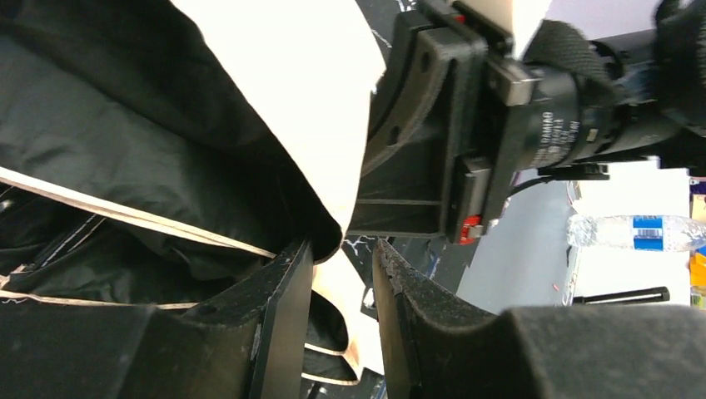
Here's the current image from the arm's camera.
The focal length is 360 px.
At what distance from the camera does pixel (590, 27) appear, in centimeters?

That's 52.3 cm.

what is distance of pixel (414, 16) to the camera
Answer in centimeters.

The depth is 14.9 cm.

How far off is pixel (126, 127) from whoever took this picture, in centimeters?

Somewhere near 13.3 cm.

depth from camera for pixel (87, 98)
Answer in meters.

Maybe 0.128 m.

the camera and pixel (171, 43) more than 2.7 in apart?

yes

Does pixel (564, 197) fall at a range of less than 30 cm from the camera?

no

